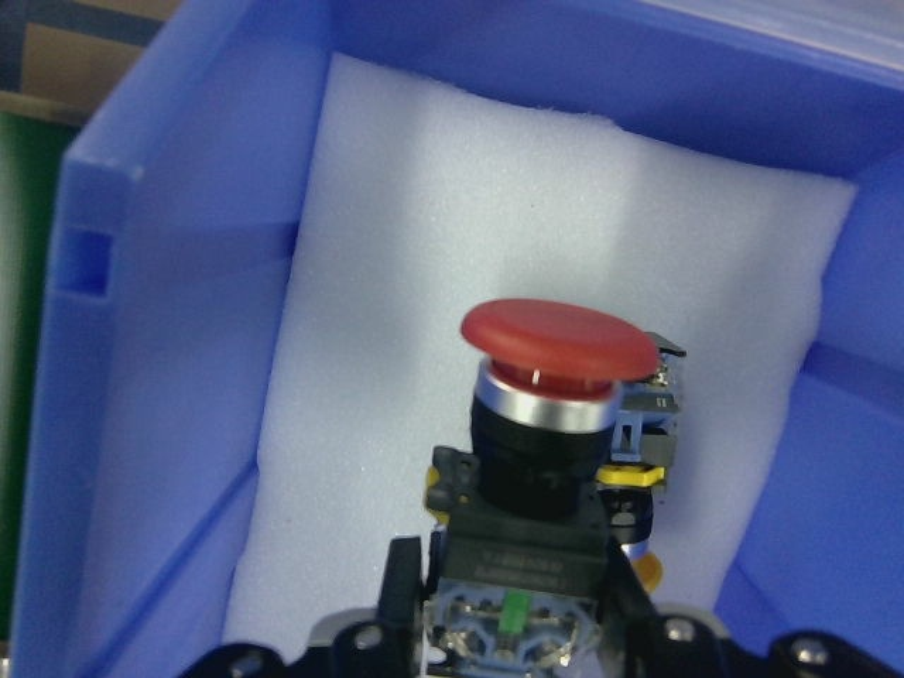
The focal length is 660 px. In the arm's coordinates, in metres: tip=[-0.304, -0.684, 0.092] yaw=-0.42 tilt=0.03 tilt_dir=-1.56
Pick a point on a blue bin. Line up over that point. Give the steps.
Blue bin: pixel (187, 173)
Going straight down, the gripper lands at: (503, 575)
Error right in the image ≈ -0.059 m
Error up in the image ≈ 0.094 m
Image right, in the arm's axes = (cos(yaw), sin(yaw)) = (cos(-0.42), sin(-0.42)) = (0.913, -0.408)
Image up, in the arm's axes = (-sin(yaw), cos(yaw)) = (0.408, 0.913)
Move = error right × image right + error up × image up = -0.059 × (0.913, -0.408) + 0.094 × (0.408, 0.913) = (-0.016, 0.110) m
Goal = tip + move = (-0.304, -0.684) + (-0.016, 0.110) = (-0.320, -0.574) m
Distance to move = √((-0.016)² + 0.110²) = 0.111 m
Already lined up (within 0.02 m)? 0.111 ≥ 0.02, so no
